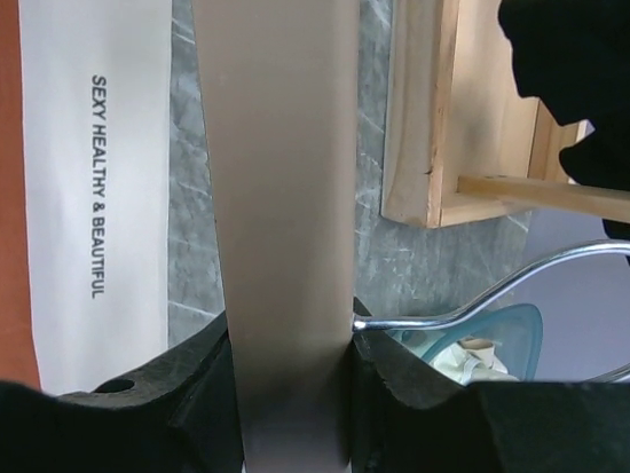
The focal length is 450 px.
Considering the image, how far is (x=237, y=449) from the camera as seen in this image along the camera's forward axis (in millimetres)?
96

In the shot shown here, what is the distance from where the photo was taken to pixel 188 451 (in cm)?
6.1

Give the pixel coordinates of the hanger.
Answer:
(411,323)

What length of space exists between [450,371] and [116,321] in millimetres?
284

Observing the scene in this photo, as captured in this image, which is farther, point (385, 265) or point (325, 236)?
point (385, 265)

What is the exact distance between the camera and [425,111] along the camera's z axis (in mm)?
336

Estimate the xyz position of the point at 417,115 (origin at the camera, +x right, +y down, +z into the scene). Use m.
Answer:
(0.078, -0.092, 0.343)

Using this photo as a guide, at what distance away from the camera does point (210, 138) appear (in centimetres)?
8.3

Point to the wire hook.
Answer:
(487, 298)

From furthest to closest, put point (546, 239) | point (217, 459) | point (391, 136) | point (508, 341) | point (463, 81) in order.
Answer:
point (546, 239) → point (508, 341) → point (463, 81) → point (391, 136) → point (217, 459)

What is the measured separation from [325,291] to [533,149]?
48.2cm

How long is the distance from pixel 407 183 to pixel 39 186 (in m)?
0.253

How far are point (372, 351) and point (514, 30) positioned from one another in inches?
10.82

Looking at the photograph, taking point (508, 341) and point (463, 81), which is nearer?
point (463, 81)

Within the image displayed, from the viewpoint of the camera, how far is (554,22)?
26.8cm

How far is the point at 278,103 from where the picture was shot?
80 mm

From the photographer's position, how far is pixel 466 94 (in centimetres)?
41.5

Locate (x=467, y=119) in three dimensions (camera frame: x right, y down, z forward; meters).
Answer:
(0.144, -0.110, 0.424)

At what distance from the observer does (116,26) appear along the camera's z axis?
0.800ft
